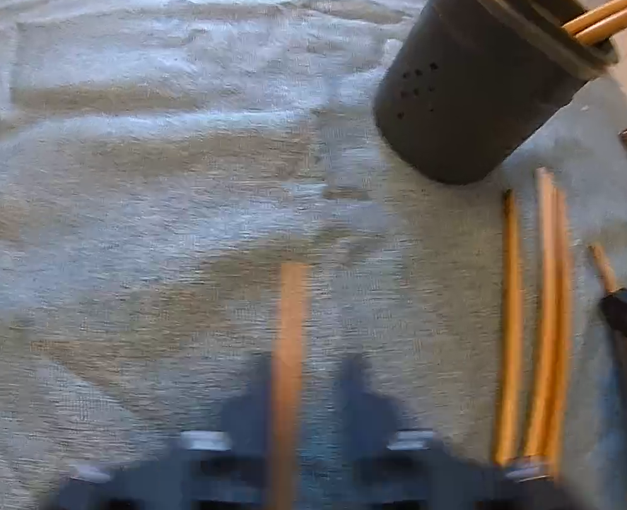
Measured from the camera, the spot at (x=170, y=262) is 5 in away.
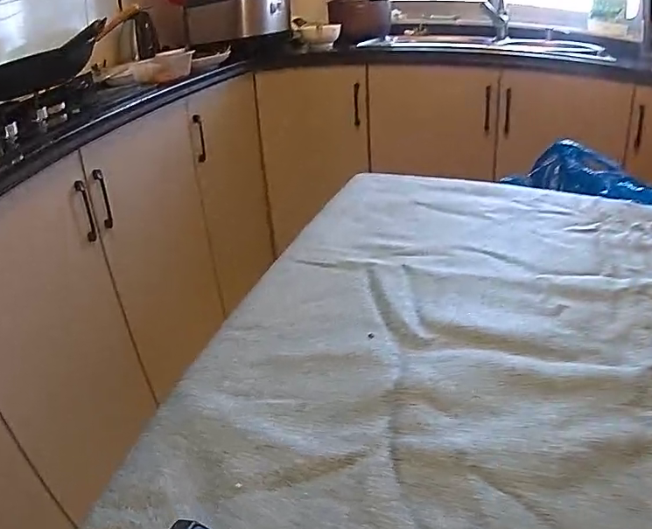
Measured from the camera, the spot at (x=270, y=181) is 68 in away.
